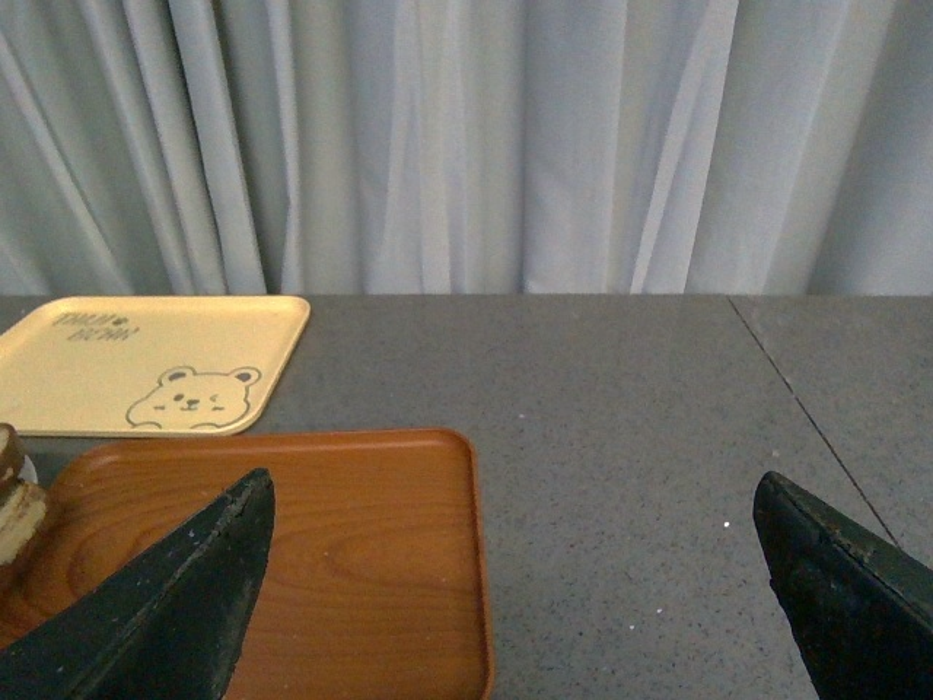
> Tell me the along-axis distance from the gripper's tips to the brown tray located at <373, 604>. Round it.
~6 in
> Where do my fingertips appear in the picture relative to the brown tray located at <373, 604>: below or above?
above
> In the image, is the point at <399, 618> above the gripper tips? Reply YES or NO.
NO
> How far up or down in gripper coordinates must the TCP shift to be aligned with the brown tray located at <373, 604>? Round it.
9 in down
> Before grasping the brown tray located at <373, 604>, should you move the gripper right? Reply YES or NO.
NO
